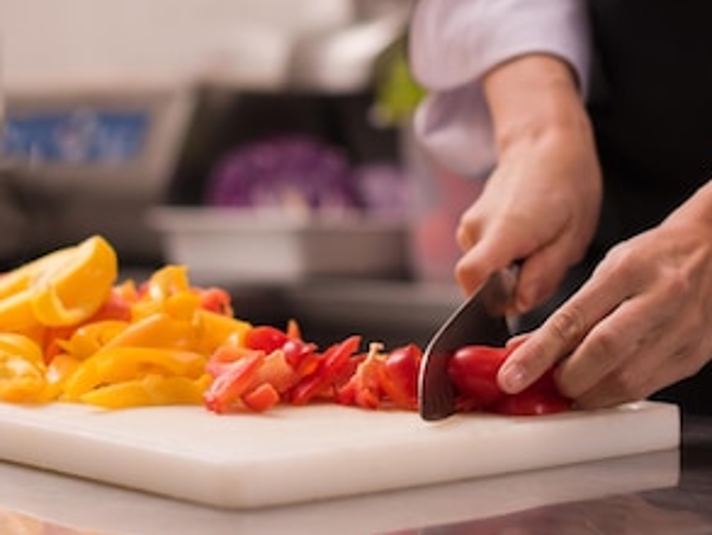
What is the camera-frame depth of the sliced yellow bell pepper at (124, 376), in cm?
96.8
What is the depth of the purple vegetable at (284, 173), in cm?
291.8
